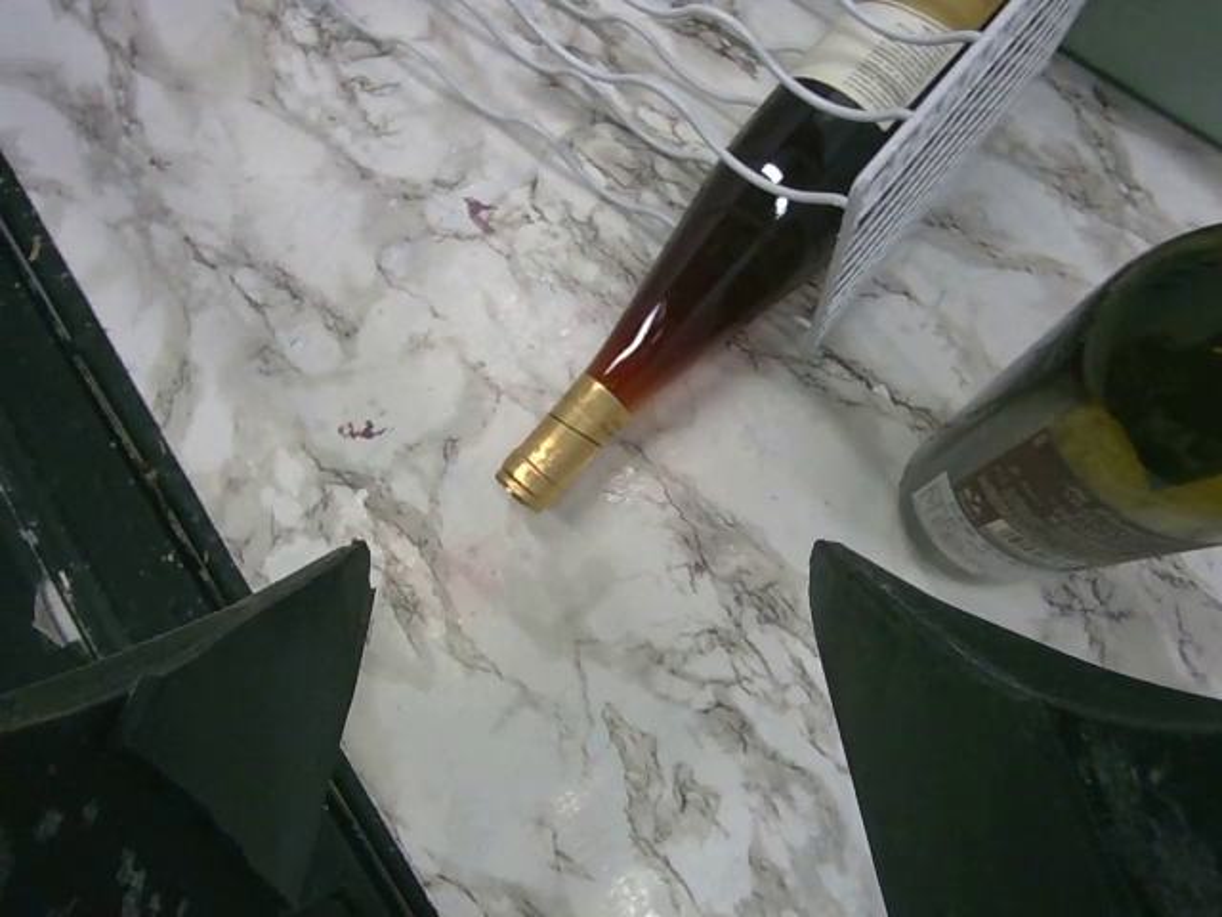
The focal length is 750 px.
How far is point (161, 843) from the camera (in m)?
0.081
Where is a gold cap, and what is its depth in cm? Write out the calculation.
Position in the image: (583, 421)
Endpoints: (514, 498), (610, 393)
Apparent size = sqrt((610 - 514)^2 + (498 - 393)^2) = 142 px
Real size: about 6.2 cm
Depth = focal length * real size / apparent size = 750 * 6.2 / 142 = 32.7 cm
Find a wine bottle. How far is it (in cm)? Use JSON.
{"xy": [1083, 463], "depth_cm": 19.0}
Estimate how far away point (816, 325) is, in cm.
34.1
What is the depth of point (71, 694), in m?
0.080
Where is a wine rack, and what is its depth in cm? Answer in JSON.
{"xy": [524, 33], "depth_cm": 43.2}
